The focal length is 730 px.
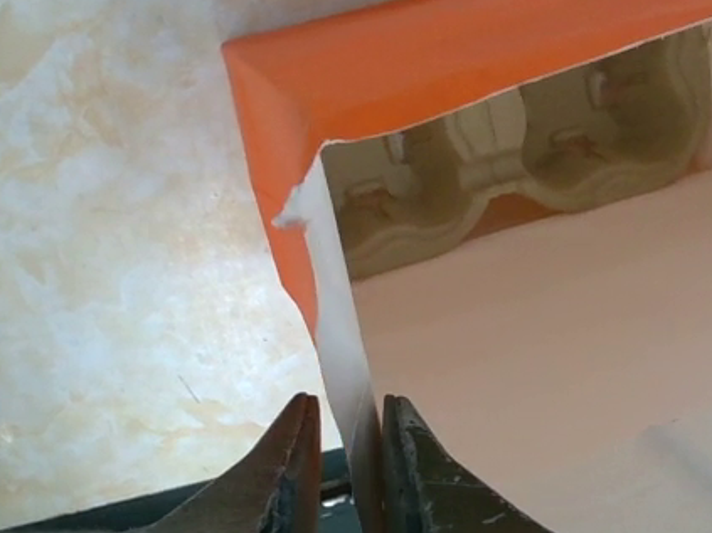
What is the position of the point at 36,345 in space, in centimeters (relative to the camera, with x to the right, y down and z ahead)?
(-16.4, 4.1, 36.7)

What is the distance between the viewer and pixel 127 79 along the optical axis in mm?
342

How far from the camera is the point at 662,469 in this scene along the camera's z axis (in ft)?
0.65

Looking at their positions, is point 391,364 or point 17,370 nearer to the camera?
point 391,364

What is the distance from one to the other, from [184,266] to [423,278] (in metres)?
0.12

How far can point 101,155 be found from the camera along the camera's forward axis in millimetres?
348

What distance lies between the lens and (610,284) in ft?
0.98

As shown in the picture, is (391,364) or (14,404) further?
(14,404)

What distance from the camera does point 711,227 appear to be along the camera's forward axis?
1.049ft

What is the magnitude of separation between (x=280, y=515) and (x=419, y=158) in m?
0.30

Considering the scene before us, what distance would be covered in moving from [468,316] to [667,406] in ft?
0.32

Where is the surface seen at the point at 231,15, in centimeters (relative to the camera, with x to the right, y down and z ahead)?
(-5.8, -11.5, 34.4)

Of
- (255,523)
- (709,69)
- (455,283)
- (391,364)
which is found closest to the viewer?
(255,523)

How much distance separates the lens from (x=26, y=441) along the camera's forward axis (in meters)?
0.38

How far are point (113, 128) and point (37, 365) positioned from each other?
0.13 metres

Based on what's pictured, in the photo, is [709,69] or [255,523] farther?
[709,69]

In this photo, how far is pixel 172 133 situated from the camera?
0.35 metres

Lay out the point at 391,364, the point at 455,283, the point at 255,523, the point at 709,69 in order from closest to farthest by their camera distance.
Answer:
the point at 255,523, the point at 391,364, the point at 455,283, the point at 709,69

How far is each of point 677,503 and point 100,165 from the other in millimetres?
285

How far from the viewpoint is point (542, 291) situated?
0.31m

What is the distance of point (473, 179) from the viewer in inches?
14.71

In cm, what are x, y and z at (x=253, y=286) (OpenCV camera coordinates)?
(-5.4, 1.1, 38.4)

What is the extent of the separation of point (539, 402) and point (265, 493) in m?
0.17
